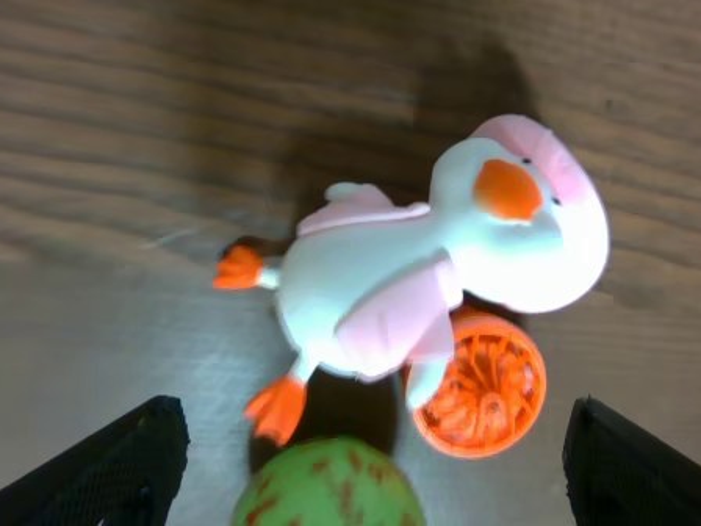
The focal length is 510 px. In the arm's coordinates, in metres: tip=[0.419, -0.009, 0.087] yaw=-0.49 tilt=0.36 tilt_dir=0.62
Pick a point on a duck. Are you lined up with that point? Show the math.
Duck: at (410, 270)
Spot straight below the gripper: (334, 342)
Gap right in the image ~ 0.021 m
Gap up in the image ~ 0.020 m
Image right, in the arm's axes = (cos(yaw), sin(yaw)) = (cos(-0.49), sin(-0.49)) = (0.882, -0.471)
Image up, in the arm's axes = (-sin(yaw), cos(yaw)) = (0.471, 0.882)
Move = gap right * image right + gap up * image up = 0.021 * (0.882, -0.471) + 0.020 * (0.471, 0.882) = (0.028, 0.008) m
Goal = tip + move = (0.419, -0.009) + (0.028, 0.008) = (0.447, -0.001) m
Length of the move = sqrt(0.028**2 + 0.008**2) = 0.029 m
Lined up (within 0.02 m)? 0.029 >= 0.02, so no
